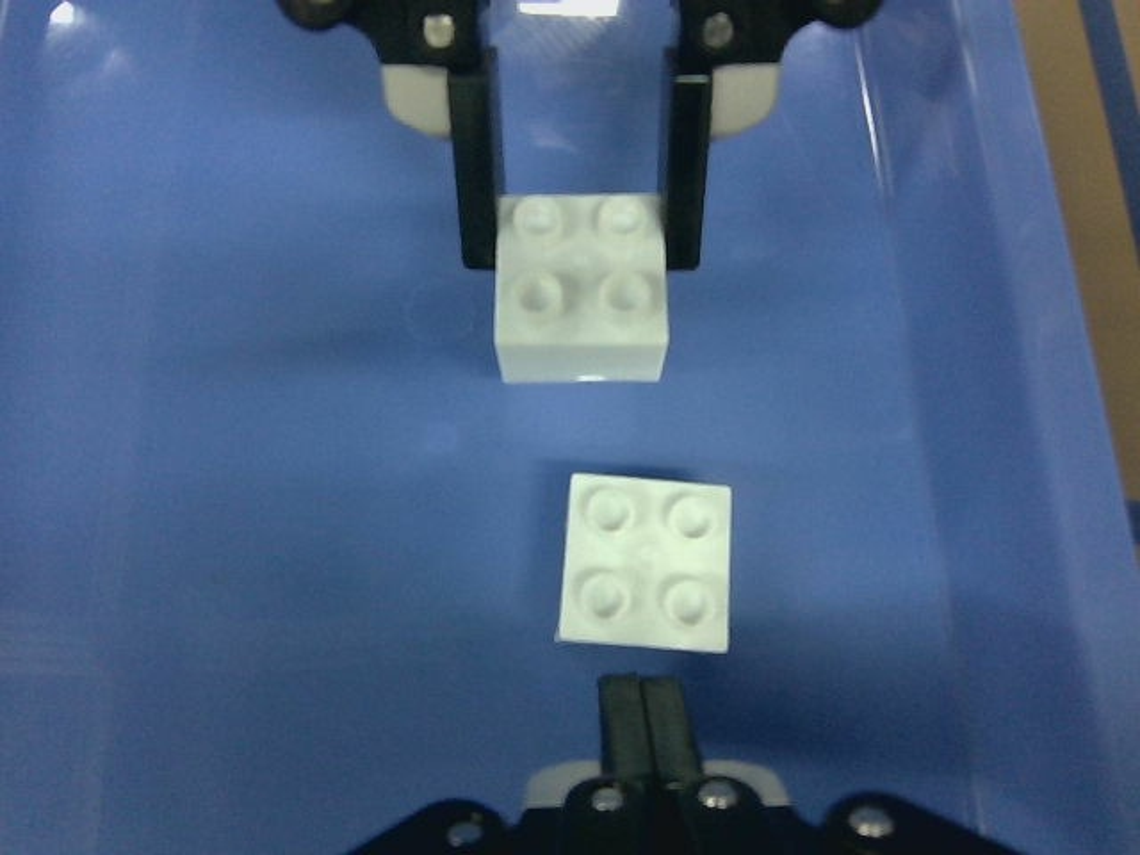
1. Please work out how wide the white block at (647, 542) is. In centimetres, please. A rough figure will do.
Approximately 3 cm.
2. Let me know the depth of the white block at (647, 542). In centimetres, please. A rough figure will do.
Approximately 16 cm.
